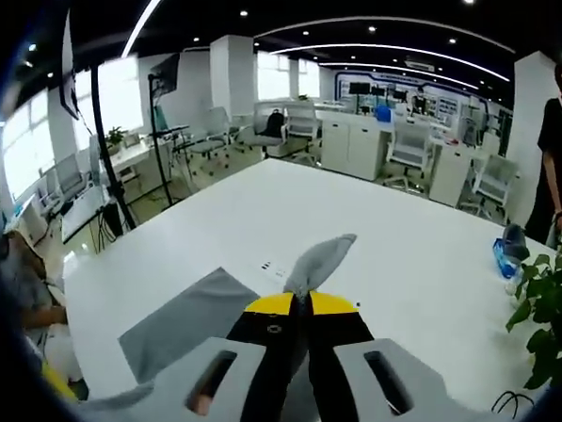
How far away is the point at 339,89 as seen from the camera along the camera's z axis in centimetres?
599.7

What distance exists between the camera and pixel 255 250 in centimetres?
50.8

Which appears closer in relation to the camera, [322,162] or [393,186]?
[393,186]

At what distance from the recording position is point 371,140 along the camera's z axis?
215.5 cm

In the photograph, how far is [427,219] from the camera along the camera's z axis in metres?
0.555

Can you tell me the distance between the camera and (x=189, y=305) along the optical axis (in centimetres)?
36.3

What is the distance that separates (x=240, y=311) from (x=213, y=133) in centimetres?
338.4

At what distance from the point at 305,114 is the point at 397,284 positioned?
2626 mm

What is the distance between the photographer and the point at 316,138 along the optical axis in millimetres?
2646

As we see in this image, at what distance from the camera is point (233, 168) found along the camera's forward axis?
292.7cm

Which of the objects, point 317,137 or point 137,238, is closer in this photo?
point 137,238

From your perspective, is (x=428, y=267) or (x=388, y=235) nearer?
(x=428, y=267)

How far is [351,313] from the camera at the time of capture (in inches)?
3.26

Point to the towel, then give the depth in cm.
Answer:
(186, 315), 34.3 cm

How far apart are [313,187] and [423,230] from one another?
1.463ft

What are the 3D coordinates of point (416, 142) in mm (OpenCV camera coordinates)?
(1588, -800, 1851)

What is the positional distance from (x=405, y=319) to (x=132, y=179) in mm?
4243

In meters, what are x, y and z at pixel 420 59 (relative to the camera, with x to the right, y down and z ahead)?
(3.920, -4.346, 3.369)

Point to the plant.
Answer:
[553, 305]
